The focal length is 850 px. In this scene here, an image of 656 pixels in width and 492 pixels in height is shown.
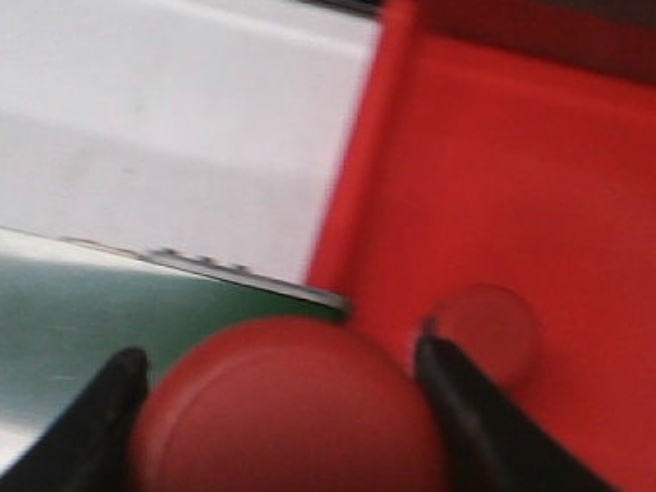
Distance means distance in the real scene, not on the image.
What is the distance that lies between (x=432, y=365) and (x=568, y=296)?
1.015ft

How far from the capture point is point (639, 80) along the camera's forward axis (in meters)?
0.438

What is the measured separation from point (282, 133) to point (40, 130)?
0.117 m

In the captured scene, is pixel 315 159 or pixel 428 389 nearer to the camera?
pixel 428 389

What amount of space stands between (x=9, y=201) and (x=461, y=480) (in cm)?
33.5

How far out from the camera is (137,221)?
1.282 feet

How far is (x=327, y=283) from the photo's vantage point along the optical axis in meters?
0.363

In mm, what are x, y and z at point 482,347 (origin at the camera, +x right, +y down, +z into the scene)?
(55, 36, 313)

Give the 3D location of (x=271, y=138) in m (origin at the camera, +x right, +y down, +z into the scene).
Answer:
(-0.027, -0.052, 0.412)

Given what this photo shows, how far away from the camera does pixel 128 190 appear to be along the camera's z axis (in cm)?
39.5

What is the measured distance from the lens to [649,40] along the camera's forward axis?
404 millimetres

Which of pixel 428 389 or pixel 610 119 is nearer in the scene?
pixel 428 389

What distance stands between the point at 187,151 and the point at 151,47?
6.1cm

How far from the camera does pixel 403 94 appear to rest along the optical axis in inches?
16.65

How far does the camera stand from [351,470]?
93 millimetres

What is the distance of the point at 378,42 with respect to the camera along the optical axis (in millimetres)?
402

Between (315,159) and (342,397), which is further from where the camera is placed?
(315,159)

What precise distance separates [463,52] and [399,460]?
36.9 cm

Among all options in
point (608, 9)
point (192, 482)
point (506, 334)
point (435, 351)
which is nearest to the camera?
point (192, 482)

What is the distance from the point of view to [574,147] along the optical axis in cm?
42.8

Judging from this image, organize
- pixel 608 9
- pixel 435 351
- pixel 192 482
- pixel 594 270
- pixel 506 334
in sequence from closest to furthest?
pixel 192 482
pixel 435 351
pixel 506 334
pixel 608 9
pixel 594 270

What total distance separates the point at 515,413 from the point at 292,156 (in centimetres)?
32.2

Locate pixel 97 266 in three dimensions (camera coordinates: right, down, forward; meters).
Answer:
(-0.085, 0.008, 0.312)
